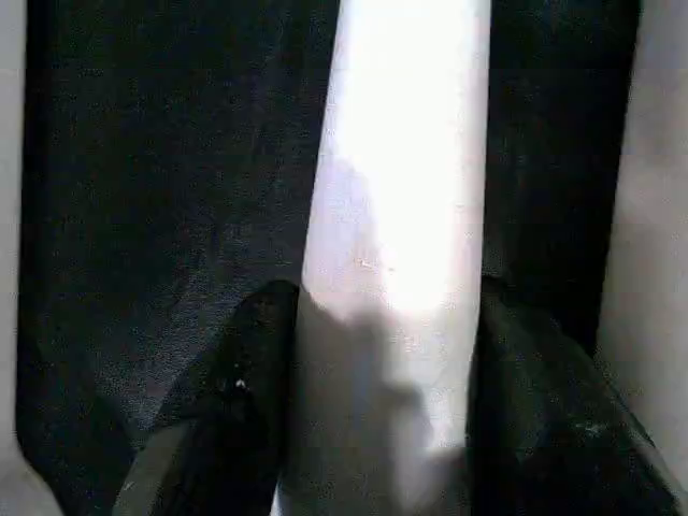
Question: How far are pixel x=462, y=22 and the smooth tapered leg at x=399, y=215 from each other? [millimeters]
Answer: 43 mm

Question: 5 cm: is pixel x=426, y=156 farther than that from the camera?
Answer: yes

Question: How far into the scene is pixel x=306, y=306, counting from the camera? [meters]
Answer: 0.089 m

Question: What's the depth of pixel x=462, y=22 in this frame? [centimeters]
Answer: 8.5 cm

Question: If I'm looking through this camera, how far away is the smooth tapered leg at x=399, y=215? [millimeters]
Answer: 79 mm

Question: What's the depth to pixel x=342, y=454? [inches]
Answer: 3.1 in

